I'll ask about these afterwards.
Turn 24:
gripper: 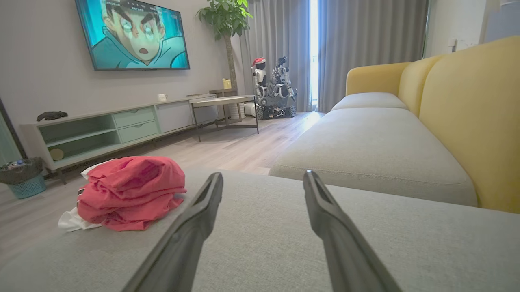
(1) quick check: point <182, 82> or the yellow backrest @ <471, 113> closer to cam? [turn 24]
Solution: The yellow backrest @ <471, 113>
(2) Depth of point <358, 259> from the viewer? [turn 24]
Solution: Roughly 60 mm
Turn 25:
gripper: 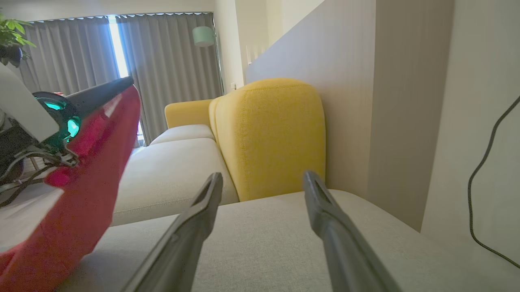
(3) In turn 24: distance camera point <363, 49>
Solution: Roughly 3046 mm
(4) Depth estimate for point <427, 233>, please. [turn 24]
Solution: Roughly 265 mm
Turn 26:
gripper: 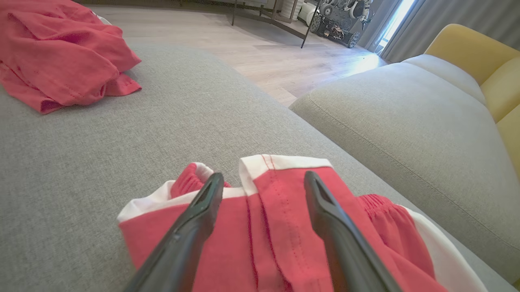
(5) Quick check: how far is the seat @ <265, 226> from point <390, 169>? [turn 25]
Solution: Roughly 411 mm
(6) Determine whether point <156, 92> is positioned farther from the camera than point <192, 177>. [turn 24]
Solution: Yes
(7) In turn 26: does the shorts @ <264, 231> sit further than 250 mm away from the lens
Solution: No
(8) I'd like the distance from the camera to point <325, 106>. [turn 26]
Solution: Roughly 450 mm
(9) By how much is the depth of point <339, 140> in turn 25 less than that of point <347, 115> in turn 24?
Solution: 550 mm
